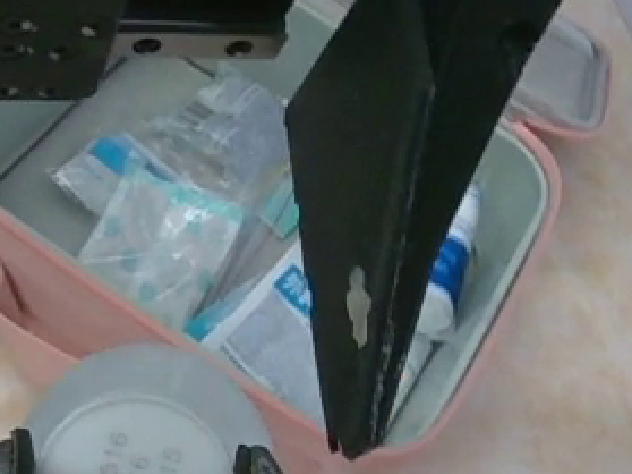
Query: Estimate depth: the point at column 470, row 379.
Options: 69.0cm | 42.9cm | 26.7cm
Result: 42.9cm
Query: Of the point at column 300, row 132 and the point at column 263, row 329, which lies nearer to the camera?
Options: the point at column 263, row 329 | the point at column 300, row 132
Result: the point at column 300, row 132
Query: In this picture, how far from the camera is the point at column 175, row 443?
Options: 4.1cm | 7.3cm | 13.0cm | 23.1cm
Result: 13.0cm
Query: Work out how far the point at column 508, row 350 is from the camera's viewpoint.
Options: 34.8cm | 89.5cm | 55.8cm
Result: 55.8cm
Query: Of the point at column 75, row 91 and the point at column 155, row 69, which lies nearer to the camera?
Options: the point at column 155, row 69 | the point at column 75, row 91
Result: the point at column 75, row 91
